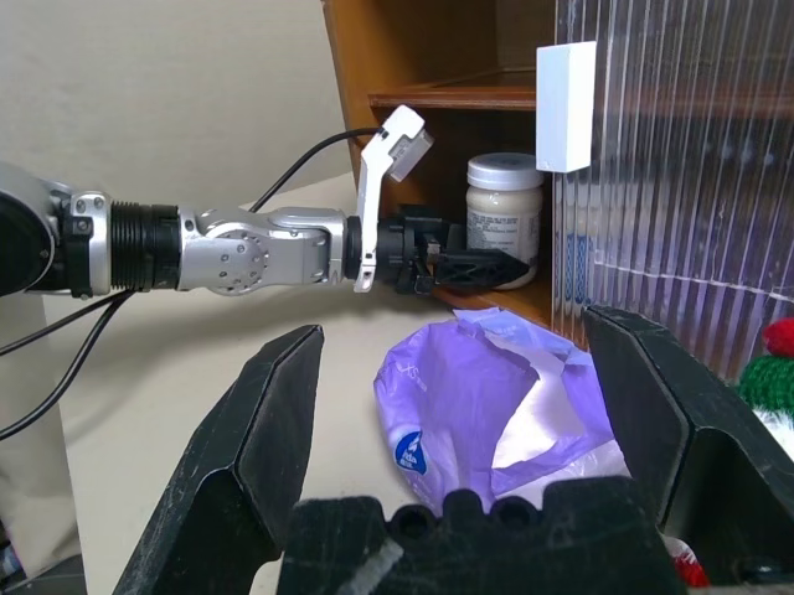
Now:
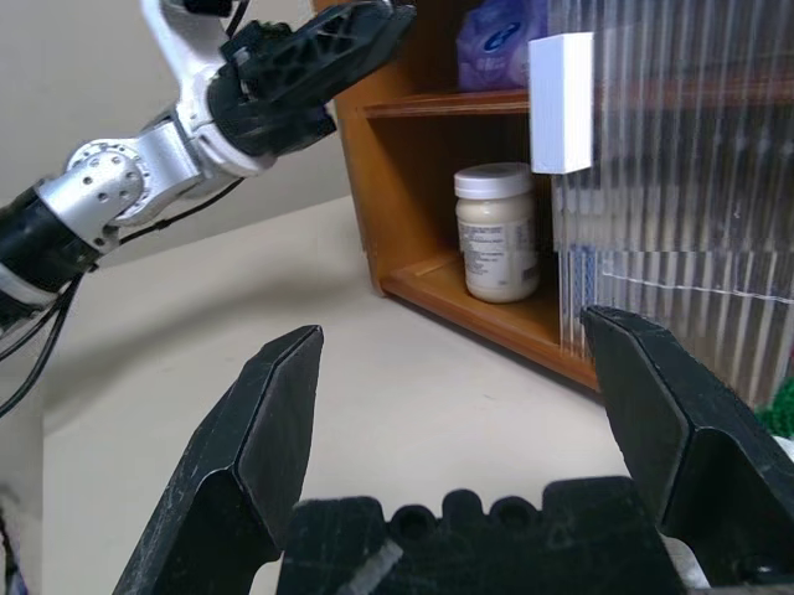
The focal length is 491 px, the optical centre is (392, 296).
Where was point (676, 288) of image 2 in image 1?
[660, 276]
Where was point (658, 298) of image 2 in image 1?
[643, 285]
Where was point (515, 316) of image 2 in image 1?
[514, 300]
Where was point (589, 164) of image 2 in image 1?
[589, 163]
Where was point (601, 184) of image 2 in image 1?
[598, 180]
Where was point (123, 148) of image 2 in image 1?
moved
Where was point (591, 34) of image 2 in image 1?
[594, 42]
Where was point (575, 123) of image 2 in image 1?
[577, 125]
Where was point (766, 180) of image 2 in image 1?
[746, 184]
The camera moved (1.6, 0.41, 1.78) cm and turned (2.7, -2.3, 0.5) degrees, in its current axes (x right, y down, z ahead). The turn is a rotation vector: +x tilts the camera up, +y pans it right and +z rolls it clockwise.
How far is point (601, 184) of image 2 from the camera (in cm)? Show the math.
Same point in image 1: (598, 180)
Lens distortion: small
With the camera's turn undone = (598, 180) rotated by (-2.7, 2.3, -0.5) degrees = (618, 200)
Shift in x = 618 - 601 = 17 px
Pixels from centre = 618 - 392 = 226 px
Depth = (focal length * move right - pixels from centre * move ahead) / shift = (491 * 1.6 - 226 * 1.78) / 17 = (785.6 - 402.28) / 17 = 383.32 / 17 = 22.5 cm
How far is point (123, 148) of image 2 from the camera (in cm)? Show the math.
Same point in image 1: it moved, so can't triangulate
Depth ~ 28.1 cm
